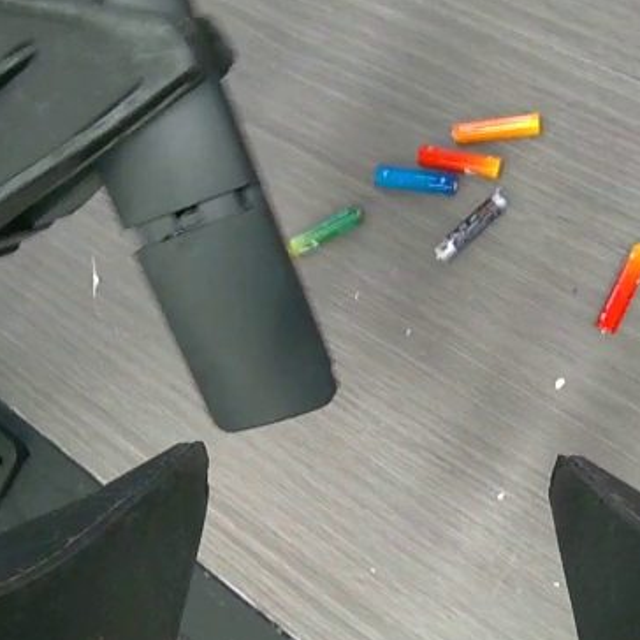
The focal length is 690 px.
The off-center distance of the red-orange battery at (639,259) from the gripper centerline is 11.6 centimetres right.
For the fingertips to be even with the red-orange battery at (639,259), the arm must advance 16.4 centimetres.
